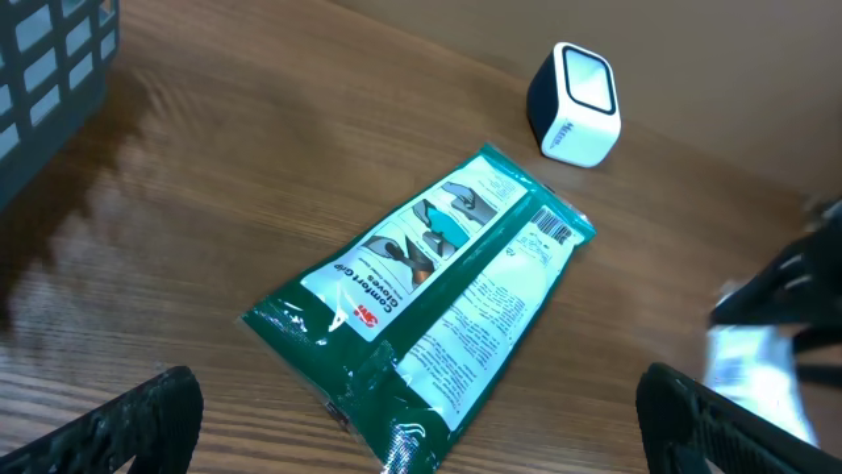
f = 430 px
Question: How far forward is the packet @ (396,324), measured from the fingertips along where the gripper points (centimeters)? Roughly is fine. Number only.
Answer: 15

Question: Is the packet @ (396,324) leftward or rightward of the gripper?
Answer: left

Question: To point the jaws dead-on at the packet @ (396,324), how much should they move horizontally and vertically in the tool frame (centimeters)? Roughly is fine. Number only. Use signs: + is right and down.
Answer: (-2, 9)

